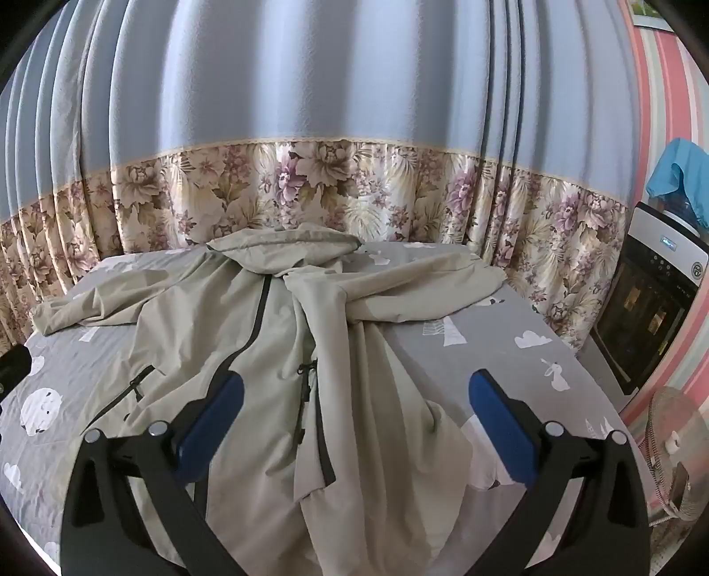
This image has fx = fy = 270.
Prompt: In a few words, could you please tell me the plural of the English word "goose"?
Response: It is "geese".

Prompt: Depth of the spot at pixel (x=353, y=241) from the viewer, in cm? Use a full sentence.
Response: In this image, the depth of the spot at pixel (x=353, y=241) is roughly 50.5 centimetres.

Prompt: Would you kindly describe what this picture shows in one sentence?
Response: A beige jacket with dark zippers is spread out on a bed with a grey patterned sheet, in front of blue and floral curtains, with a gripper's two fingers in the foreground.

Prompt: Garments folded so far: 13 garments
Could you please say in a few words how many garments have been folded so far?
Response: 13 garments

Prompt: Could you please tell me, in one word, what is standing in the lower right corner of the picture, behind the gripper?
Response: Fan

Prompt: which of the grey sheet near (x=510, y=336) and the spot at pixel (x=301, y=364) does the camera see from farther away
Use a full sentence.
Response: In terms of distance to the camera, between the grey sheet near (x=510, y=336) and the spot at pixel (x=301, y=364) the larger belongs to the grey sheet near (x=510, y=336).

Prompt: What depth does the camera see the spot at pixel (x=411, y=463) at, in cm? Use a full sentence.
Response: The spot at pixel (x=411, y=463) appears at a camera distance of 18.6 centimetres.

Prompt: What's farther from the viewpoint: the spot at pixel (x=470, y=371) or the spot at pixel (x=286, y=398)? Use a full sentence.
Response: Comparing how far the spot at pixel (x=470, y=371) and the spot at pixel (x=286, y=398) are from the camera, the farther is the spot at pixel (x=470, y=371).

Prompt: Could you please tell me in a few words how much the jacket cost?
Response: I can't tell from the photo.

